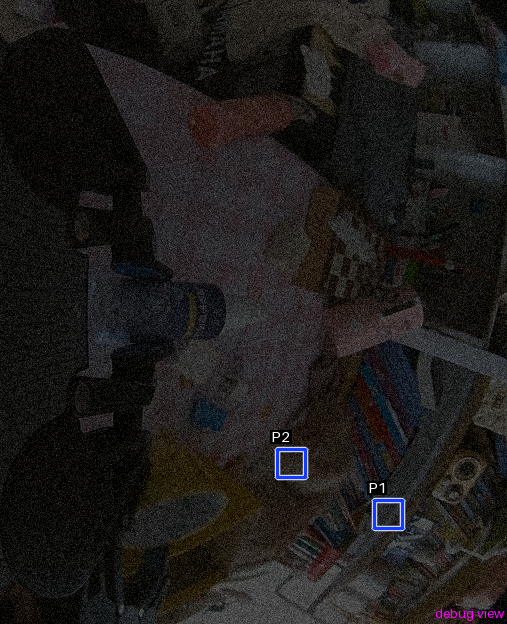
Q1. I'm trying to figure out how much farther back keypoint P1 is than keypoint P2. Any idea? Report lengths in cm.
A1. 15.8

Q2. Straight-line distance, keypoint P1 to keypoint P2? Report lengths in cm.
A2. 51.3

